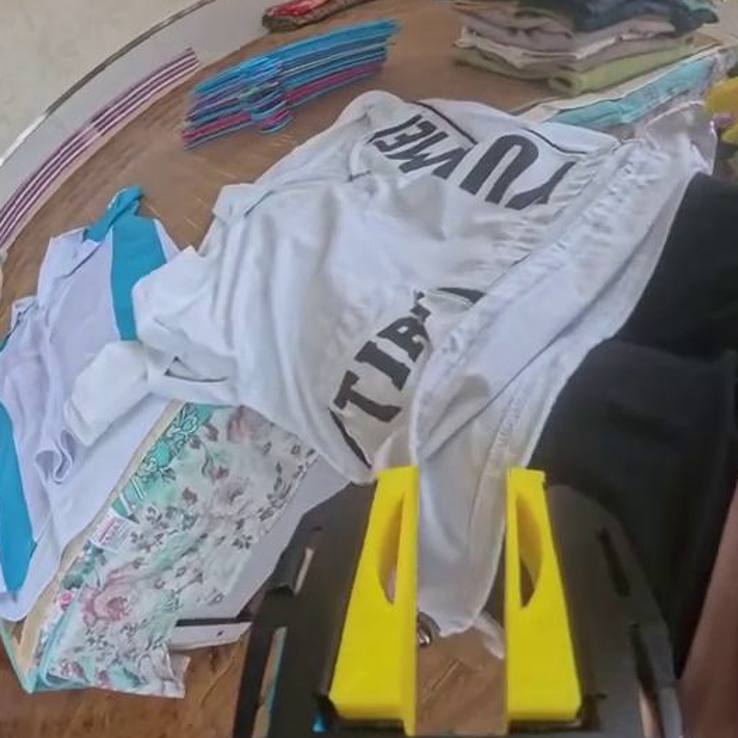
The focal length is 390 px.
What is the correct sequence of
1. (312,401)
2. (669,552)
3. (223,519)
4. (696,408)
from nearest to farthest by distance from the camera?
(669,552) → (696,408) → (312,401) → (223,519)

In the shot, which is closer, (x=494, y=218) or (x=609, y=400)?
(x=609, y=400)

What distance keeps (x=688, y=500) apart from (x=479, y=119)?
0.49 m

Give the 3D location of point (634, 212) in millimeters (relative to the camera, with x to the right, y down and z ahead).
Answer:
(180, -124, 237)

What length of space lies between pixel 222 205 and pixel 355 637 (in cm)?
57.0

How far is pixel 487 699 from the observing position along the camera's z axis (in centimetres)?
56.8

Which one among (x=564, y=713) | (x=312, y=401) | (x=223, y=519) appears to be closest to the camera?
(x=564, y=713)

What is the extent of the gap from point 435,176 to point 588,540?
17.09 inches

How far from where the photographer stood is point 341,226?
0.41m

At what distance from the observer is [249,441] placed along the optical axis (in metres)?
0.47

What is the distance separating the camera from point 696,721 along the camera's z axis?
7.2 cm

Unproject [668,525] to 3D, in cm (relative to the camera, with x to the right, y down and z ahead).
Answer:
(11.8, 5.8, 11.8)

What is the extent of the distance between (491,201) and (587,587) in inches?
14.26

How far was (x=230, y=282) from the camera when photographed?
0.43m

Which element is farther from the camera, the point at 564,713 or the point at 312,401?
the point at 312,401

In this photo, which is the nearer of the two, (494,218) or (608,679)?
(608,679)

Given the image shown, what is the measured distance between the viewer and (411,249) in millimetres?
364

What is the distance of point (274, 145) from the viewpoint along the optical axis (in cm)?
64.8

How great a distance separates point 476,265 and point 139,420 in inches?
14.13

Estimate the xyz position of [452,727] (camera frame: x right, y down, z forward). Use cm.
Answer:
(12.7, 70.3, 55.9)

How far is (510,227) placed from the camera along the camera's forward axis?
32.0cm

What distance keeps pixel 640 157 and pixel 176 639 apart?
0.93m

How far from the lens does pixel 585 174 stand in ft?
0.93
